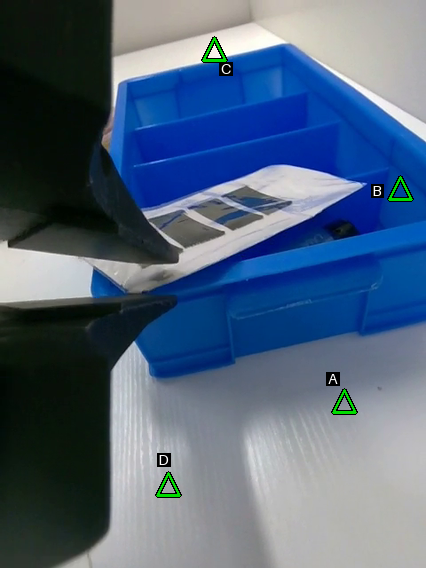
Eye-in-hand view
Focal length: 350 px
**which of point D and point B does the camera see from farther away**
I think point B.

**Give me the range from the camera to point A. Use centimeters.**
I'd estimate 19.3 cm.

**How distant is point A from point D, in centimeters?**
Best guess: 10.5 cm.

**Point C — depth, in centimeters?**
Roughly 73.5 cm.

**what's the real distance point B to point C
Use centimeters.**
approx 69.3 cm

